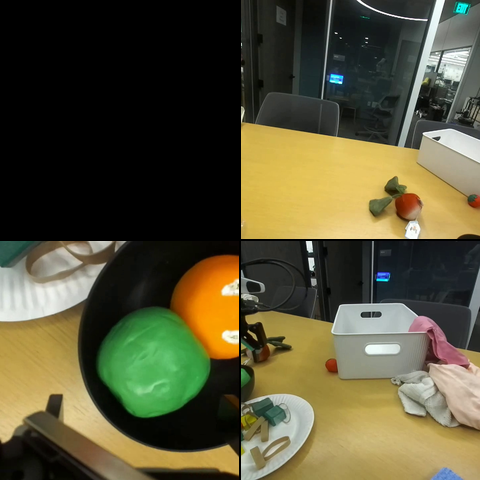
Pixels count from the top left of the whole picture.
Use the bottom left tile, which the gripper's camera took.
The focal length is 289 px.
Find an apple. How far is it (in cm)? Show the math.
Position in the image: (153, 362)
Edge pixels: (118, 321), (185, 403)
Span in the image = sqrt((185 - 118)^2 + (403 - 321)^2) = 106 px
Actual span ≈ 7.4 cm
Distance from the camera = focal length * actual span / span in the image = 289 * 7.4 / 106 = 20.2 cm
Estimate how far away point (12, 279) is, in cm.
22.9
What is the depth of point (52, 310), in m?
0.234
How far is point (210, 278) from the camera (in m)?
0.194
